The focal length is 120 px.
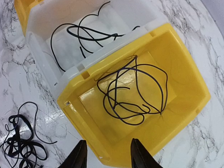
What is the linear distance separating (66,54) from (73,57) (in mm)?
14

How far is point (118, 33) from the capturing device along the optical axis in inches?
8.14

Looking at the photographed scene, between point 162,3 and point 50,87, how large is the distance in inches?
11.40

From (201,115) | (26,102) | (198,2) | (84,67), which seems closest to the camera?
(84,67)

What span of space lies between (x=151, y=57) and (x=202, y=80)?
0.319 feet

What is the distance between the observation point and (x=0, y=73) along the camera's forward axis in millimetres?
181

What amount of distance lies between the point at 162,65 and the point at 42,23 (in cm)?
20.2

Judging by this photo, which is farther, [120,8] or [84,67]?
[120,8]

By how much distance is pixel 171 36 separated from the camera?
0.14 m

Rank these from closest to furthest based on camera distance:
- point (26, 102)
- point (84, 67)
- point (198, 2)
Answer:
1. point (84, 67)
2. point (26, 102)
3. point (198, 2)

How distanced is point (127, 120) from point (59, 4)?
0.21 m

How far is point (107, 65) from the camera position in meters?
0.12

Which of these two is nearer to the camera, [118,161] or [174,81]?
[118,161]

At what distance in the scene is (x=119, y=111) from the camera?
194 mm

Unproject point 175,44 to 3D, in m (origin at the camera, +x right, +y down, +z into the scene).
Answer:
(0.080, -0.049, 0.136)

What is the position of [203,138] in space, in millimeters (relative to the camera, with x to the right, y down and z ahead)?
(210, 124, 209)

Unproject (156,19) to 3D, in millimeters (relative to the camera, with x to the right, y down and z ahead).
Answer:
(57, -81, 134)

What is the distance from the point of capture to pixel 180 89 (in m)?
0.18

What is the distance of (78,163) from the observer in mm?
69

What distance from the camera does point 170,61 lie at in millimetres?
166

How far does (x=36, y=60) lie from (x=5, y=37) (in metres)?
0.14

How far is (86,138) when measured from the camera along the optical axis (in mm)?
156

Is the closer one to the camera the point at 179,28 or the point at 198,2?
the point at 179,28
